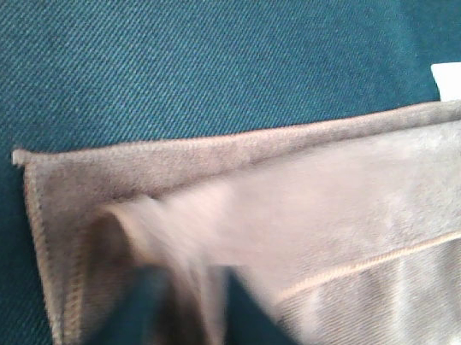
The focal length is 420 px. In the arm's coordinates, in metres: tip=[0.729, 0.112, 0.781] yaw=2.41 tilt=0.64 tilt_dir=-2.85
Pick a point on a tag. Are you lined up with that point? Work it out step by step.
Tag: pixel (446, 73)
Spot straight below the gripper: (135, 285)
Error right in the picture ≈ 0.202 m
Error up in the picture ≈ 0.131 m
Picture right, in the arm's axes = (cos(yaw), sin(yaw)) = (cos(2.41), sin(2.41)) = (-0.744, 0.668)
Picture up, in the arm's axes = (-sin(yaw), cos(yaw)) = (-0.668, -0.744)
Move = error right × picture right + error up × picture up = 0.202 × (-0.744, 0.668) + 0.131 × (-0.668, -0.744) = (-0.238, 0.037) m
Goal = tip + move = (0.729, 0.112) + (-0.238, 0.037) = (0.491, 0.149) m
Distance to move = √((-0.238)² + 0.037²) = 0.241 m
Lined up (within 0.02 m)? 0.241 ≥ 0.02, so no
